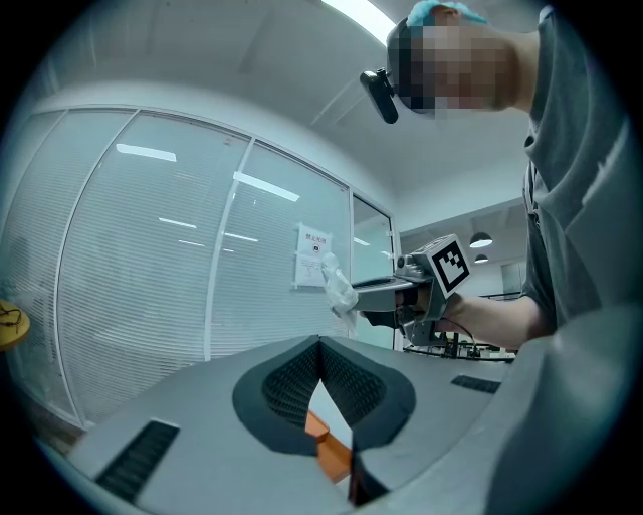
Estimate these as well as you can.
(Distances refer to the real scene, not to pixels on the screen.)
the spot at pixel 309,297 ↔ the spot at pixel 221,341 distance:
665 mm.
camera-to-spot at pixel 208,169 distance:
808 mm.
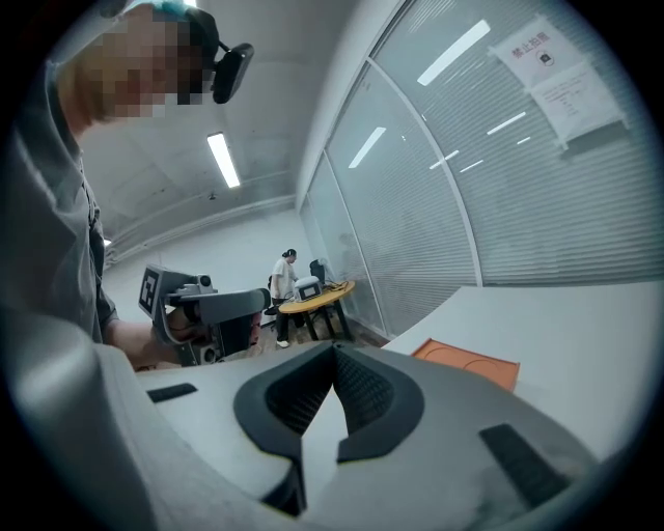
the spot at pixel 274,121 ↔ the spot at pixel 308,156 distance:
1016 mm.
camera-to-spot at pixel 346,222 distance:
1782 mm.
